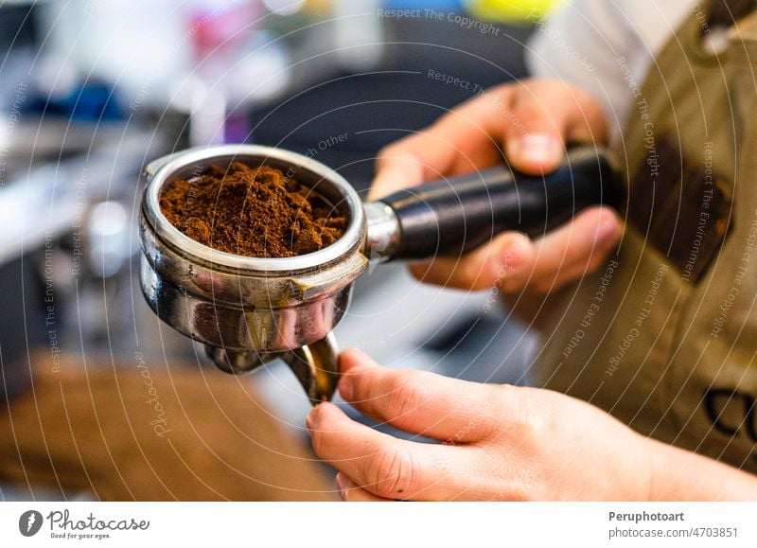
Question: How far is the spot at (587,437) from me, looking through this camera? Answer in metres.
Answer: 0.409 m

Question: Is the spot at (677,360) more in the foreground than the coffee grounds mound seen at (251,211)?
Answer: no

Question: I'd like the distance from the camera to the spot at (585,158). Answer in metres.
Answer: 0.444 m

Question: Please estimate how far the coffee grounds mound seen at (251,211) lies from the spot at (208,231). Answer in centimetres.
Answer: 1.5 cm

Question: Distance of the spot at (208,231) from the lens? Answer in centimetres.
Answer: 32.5 cm

